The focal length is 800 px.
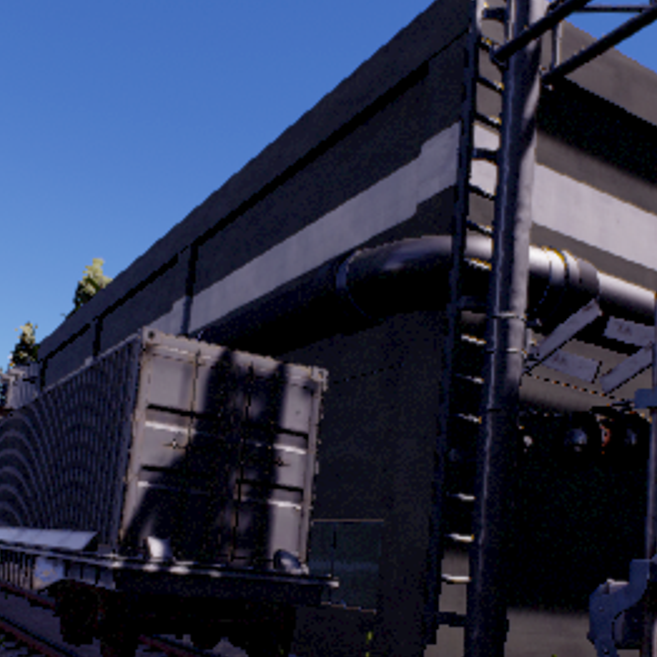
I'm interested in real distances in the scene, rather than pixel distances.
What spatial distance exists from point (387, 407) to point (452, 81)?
5.16 m

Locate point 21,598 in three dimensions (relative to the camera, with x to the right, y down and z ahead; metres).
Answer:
(-8.19, 7.18, 20.00)

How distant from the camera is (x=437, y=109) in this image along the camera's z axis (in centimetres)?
1370

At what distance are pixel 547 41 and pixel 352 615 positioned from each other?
9927 millimetres

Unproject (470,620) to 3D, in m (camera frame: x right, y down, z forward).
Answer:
(1.56, 3.24, 8.53)

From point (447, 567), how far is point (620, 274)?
6534 mm

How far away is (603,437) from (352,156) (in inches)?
352

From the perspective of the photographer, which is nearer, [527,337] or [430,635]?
[430,635]

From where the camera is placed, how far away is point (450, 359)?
9668 mm

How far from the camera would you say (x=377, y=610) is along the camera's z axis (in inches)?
476

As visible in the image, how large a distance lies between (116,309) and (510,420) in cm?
2176

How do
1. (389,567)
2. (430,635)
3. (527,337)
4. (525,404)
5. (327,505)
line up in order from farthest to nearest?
1. (327,505)
2. (525,404)
3. (389,567)
4. (527,337)
5. (430,635)

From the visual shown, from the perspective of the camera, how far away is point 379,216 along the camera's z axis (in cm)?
1483

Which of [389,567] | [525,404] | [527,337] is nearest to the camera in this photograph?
[527,337]

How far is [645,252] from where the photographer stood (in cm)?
1530

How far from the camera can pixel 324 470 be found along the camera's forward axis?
14.4 m

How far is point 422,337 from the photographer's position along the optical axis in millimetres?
12529

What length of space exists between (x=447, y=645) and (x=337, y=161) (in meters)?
9.71

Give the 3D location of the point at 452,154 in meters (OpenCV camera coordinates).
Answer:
(1.85, -2.53, 13.04)

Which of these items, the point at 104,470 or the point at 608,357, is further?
the point at 608,357

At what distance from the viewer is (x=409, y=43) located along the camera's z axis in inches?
583

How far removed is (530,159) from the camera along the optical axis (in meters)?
10.1

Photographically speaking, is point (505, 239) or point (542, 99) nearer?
point (505, 239)
